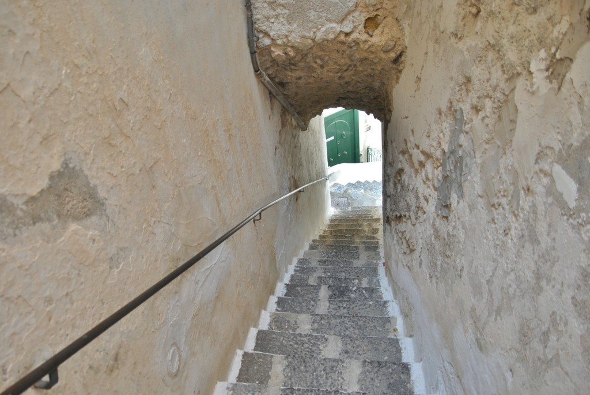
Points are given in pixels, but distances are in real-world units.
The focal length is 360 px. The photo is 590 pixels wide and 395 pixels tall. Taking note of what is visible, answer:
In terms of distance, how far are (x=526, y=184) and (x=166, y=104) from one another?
1.09m

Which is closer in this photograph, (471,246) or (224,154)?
(471,246)

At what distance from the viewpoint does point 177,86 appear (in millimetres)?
1313

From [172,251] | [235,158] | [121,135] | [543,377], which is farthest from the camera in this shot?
[235,158]

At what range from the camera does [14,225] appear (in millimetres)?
667

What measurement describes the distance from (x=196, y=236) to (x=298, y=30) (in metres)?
1.40

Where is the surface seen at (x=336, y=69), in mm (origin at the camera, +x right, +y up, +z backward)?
(277, 849, -2418)

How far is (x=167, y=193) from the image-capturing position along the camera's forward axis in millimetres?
1196

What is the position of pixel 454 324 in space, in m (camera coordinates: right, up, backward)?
(0.56, -0.45, -1.28)

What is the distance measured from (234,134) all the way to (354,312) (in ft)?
4.54

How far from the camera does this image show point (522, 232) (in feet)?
2.83

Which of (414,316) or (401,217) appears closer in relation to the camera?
(414,316)

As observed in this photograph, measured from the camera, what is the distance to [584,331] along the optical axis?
0.65m

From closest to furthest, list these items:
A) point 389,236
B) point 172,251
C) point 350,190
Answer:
point 172,251 → point 389,236 → point 350,190

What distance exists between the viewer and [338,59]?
2.29 meters

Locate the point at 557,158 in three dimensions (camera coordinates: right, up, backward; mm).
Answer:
(533, 78, -739)

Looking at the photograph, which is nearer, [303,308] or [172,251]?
[172,251]

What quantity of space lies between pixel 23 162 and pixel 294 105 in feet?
8.91

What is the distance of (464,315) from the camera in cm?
120

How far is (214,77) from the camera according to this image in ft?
5.39

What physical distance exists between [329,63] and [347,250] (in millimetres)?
2071

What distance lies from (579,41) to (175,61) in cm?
117

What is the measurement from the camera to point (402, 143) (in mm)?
2211
